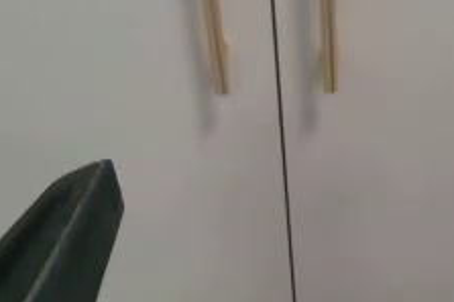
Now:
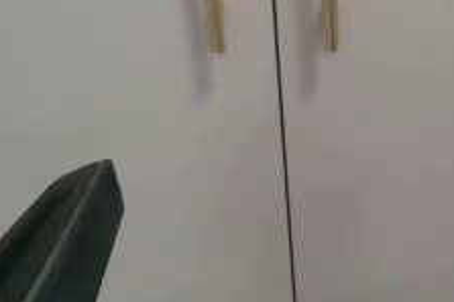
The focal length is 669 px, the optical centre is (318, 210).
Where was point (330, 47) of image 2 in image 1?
[330, 89]
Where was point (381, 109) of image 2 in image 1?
[380, 143]
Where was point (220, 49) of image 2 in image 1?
[224, 91]
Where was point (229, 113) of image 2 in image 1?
[232, 147]
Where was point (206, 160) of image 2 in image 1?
[210, 192]
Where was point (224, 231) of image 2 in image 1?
[228, 259]
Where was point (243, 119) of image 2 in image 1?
[245, 153]
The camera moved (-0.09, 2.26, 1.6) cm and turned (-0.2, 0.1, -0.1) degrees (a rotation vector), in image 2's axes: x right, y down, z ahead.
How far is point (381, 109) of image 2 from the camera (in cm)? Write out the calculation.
Match in image 1: (380, 143)
Lens distortion: small
Without the rotation = (380, 143) rotated by (0.2, -0.1, 0.1) degrees = (379, 141)
Parallax in y = 141 - 109 = 32 px
Pixels from centre = 141 - 210 = -69 px
Depth = (focal length * move down - pixels from centre * move ahead) / parallax = (669 * 2.26 - (-69) * 1.6) / 32 = (1511.94 - (-110.4)) / 32 = 1622.34 / 32 = 50.7 cm
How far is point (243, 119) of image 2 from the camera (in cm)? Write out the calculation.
Match in image 1: (245, 153)
Lens distortion: small
Without the rotation = (245, 153) rotated by (0.2, -0.1, 0.1) degrees = (244, 151)
Parallax in y = 151 - 119 = 32 px
Pixels from centre = 151 - 210 = -59 px
Depth = (focal length * move down - pixels from centre * move ahead) / parallax = (669 * 2.26 - (-59) * 1.6) / 32 = (1511.94 - (-94.4)) / 32 = 1606.34 / 32 = 50.2 cm
